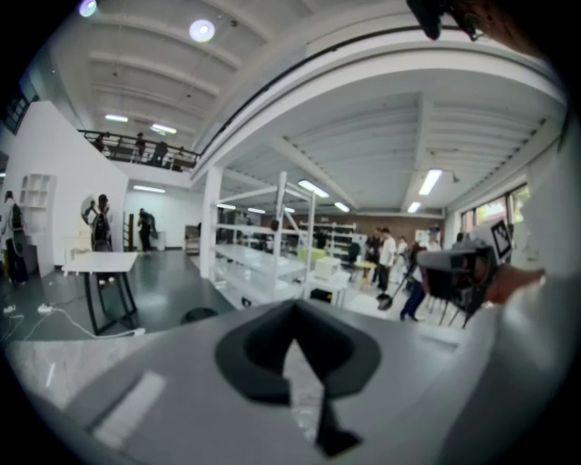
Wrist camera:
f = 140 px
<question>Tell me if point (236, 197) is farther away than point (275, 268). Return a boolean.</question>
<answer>True</answer>
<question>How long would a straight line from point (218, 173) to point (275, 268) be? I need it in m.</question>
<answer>I'd say 2.44 meters.</answer>
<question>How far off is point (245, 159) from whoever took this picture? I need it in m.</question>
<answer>Point (245, 159) sits about 2.68 meters away.</answer>
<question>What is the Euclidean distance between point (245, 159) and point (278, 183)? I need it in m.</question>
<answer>approx 1.49 meters</answer>
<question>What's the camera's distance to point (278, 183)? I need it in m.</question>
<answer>Point (278, 183) sits about 4.04 meters away.</answer>
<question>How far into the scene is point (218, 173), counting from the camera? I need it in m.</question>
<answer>The depth is 2.51 meters.</answer>
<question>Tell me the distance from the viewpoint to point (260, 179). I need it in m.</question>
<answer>About 3.82 meters from the camera.</answer>
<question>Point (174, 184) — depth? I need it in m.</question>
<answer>3.54 meters from the camera.</answer>
